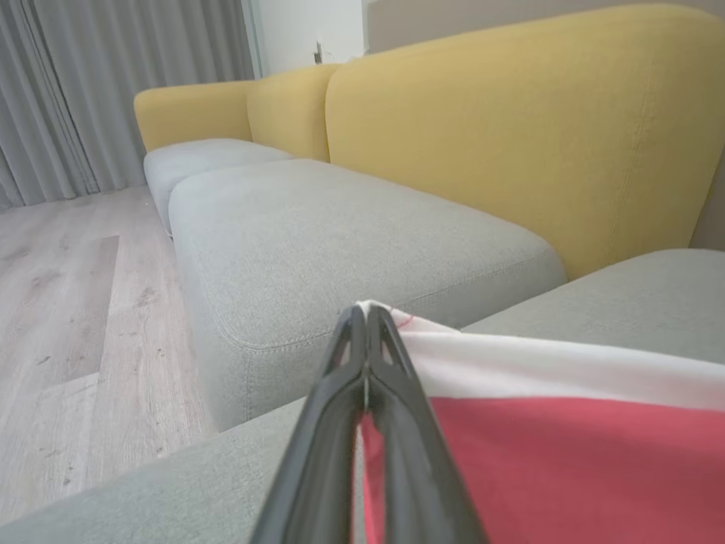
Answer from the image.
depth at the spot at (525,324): 35.7 cm
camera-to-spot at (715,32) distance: 53.2 cm
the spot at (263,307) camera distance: 45.5 cm
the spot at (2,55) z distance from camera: 235.5 cm
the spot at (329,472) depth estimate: 5.9 cm
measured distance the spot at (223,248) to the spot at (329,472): 62.5 cm
